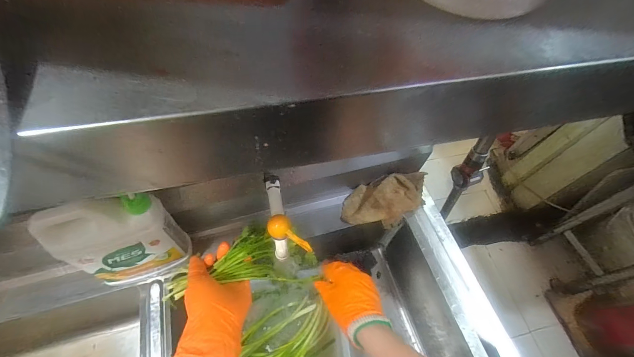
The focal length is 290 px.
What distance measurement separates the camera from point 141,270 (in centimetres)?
50.9

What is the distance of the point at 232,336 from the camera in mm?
341

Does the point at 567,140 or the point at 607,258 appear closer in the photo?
the point at 567,140

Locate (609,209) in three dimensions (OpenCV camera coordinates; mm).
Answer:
(1180, 124, 1173)

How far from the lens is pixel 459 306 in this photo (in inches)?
21.93

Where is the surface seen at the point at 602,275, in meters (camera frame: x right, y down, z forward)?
(1.134, 0.385, 1.156)

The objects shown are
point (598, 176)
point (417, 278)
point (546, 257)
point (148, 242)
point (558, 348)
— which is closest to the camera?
point (148, 242)

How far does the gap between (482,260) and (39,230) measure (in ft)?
5.169

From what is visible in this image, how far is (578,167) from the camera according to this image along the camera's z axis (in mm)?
1123

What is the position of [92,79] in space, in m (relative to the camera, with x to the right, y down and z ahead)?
(-0.095, -0.042, 0.124)

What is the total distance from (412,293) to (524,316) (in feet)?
3.075

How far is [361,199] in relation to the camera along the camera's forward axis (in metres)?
0.648

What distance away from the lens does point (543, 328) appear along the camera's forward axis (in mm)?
1250

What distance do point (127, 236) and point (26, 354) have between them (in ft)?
1.779

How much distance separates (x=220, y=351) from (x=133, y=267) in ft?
0.873

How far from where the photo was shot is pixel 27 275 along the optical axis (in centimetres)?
55.7

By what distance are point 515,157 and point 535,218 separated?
1.018 feet

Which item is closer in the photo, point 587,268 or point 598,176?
point 598,176

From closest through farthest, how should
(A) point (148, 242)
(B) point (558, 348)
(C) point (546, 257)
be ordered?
1. (A) point (148, 242)
2. (B) point (558, 348)
3. (C) point (546, 257)

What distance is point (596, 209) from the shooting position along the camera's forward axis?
119.9cm

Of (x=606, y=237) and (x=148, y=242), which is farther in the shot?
(x=606, y=237)

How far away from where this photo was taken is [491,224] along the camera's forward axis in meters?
1.587

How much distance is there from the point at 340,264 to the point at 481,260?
1173mm
